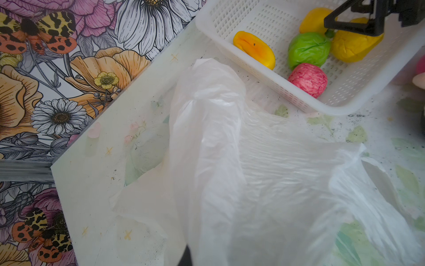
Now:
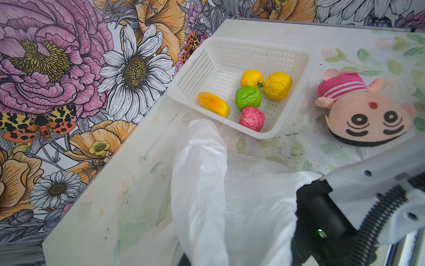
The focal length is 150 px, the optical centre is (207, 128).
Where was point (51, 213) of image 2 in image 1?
[57, 140]
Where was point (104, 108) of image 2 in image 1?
[112, 29]
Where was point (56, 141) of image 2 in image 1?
[53, 61]
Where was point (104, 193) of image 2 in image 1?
[111, 133]
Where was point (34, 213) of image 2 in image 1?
[39, 138]
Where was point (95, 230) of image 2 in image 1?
[102, 168]
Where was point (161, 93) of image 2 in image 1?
[184, 24]
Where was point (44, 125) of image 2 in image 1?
[34, 35]
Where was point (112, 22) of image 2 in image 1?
out of view
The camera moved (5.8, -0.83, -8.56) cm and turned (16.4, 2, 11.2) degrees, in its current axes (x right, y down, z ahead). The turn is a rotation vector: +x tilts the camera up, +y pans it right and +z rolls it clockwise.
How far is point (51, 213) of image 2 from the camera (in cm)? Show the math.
Same point in image 1: (57, 140)
Lens distortion: small, but non-square pixels can throw off triangulation
Depth by eye ≈ 51.2 cm
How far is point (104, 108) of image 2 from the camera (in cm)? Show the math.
Same point in image 1: (112, 29)
Lens distortion: small, but non-square pixels can throw off triangulation
Depth by eye ≈ 51.1 cm
